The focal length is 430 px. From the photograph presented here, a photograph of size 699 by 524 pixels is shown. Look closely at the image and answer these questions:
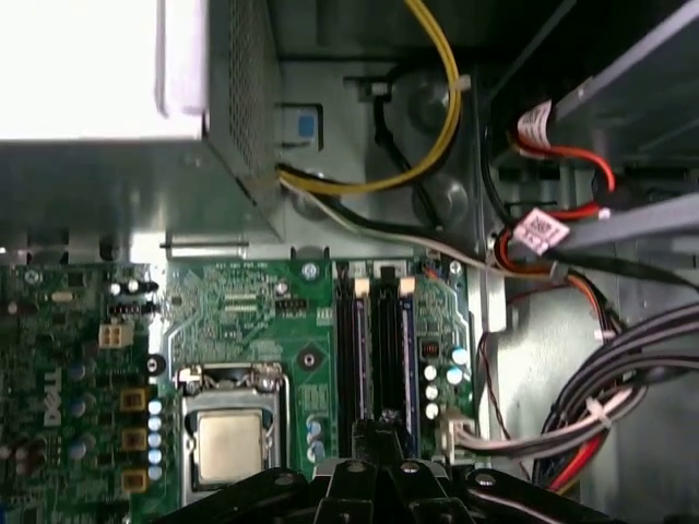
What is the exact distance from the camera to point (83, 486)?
201 millimetres

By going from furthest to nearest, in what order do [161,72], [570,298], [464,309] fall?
[570,298] → [464,309] → [161,72]

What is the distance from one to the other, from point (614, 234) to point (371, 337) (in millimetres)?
113

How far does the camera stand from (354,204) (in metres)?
0.229

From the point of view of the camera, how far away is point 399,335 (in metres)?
0.203

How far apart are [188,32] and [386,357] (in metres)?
0.161

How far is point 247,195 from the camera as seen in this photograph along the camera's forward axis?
0.388 feet

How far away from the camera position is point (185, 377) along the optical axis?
8.01 inches

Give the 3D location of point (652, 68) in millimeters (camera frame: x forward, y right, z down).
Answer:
(128, 91, -60)

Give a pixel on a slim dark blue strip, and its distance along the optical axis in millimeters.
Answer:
(405,360), 198 millimeters

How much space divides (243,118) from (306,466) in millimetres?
166

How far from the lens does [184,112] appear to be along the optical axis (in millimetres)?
73

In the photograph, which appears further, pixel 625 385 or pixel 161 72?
pixel 625 385

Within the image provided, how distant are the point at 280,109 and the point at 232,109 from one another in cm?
12.6

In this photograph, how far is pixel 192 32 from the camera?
74 millimetres

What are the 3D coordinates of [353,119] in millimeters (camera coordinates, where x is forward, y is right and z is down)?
(232, 3, -80)

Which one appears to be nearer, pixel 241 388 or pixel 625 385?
pixel 625 385

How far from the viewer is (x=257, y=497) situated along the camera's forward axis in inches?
3.70

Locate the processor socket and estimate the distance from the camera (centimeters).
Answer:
[228, 442], 20.1 centimeters
